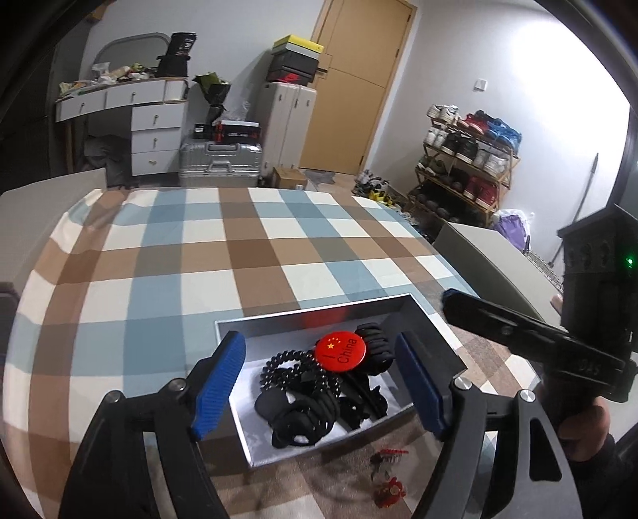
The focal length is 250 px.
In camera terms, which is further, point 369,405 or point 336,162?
point 336,162

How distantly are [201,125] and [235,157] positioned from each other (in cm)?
35.4

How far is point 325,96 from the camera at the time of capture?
1733mm

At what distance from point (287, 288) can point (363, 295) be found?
9.8 centimetres

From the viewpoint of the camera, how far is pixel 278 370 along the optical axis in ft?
0.59

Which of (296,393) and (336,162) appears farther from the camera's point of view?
(336,162)

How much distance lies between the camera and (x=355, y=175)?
241.3cm

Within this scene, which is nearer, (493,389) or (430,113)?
(493,389)

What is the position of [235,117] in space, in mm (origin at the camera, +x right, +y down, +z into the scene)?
(-561, -1033, 1333)

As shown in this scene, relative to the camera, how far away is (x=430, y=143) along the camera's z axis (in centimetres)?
136.5

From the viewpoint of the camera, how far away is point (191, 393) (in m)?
0.07

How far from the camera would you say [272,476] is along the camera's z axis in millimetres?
129

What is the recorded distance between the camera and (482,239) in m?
0.52

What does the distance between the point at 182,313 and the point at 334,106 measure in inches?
87.67

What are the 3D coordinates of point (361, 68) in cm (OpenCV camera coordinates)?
(37.5, -183.3, 160.7)

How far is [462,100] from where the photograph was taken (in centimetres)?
129.4

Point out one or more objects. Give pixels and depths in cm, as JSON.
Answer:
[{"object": "shallow grey box", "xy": [319, 315], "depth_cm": 19.2}, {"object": "red round badge", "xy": [341, 351], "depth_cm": 19.2}]

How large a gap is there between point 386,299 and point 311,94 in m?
1.56
